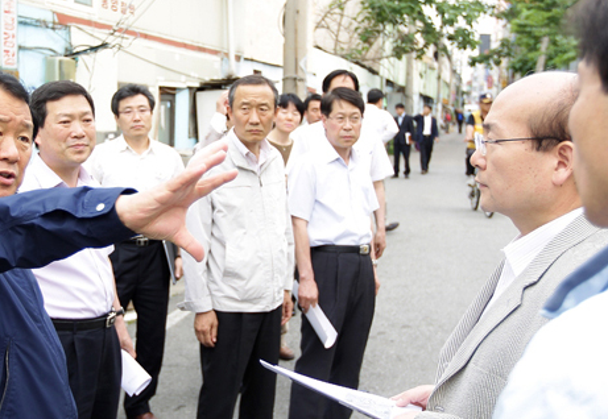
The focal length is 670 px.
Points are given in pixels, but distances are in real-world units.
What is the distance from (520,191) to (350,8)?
23448mm

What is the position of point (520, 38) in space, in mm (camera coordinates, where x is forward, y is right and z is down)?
(20520, 6409, -5068)

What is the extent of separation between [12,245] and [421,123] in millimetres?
19858

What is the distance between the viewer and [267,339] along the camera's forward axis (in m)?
3.39

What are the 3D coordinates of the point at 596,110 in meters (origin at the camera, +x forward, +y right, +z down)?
(0.84, 0.35, -0.12)

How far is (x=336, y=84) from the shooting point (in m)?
5.99

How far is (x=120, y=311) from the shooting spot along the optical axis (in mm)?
2887

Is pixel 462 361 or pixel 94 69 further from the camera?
pixel 94 69

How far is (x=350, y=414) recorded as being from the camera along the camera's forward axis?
13.7 ft

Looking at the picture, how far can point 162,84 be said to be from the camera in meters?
9.44

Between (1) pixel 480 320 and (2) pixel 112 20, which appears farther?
(2) pixel 112 20

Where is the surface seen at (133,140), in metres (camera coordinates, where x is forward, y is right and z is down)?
(4.62, -1.18, -0.48)

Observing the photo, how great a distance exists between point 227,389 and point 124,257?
141 centimetres

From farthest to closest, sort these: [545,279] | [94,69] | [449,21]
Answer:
1. [449,21]
2. [94,69]
3. [545,279]

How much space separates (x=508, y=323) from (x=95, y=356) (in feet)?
5.66

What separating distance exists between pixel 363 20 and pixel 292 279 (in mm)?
15774

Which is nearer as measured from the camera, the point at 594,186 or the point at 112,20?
the point at 594,186

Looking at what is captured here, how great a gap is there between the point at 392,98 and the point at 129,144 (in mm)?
29010

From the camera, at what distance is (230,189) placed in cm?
329

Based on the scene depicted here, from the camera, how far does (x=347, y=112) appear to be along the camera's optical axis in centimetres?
406

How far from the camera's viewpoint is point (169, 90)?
9703mm

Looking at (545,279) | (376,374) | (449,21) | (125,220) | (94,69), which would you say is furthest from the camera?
(449,21)

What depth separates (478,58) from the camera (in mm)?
21189
